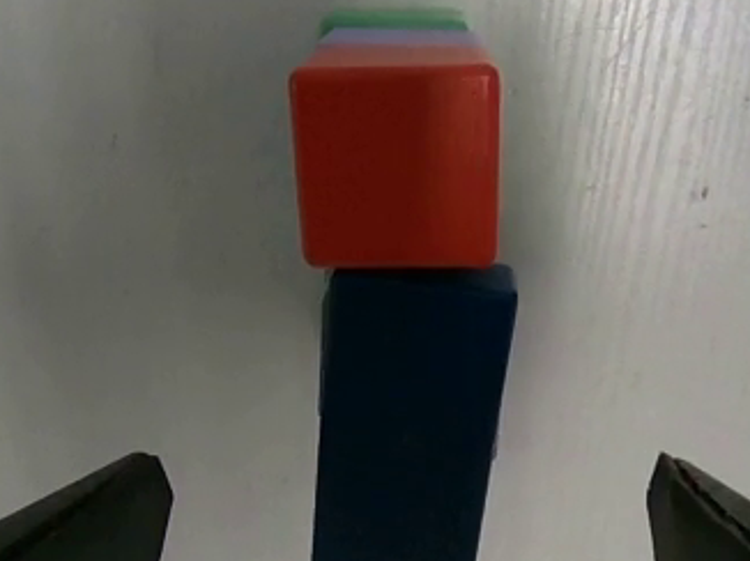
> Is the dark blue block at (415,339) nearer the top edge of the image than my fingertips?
yes
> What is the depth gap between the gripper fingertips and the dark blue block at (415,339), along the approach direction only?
0.5 in
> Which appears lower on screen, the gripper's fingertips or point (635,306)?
the gripper's fingertips
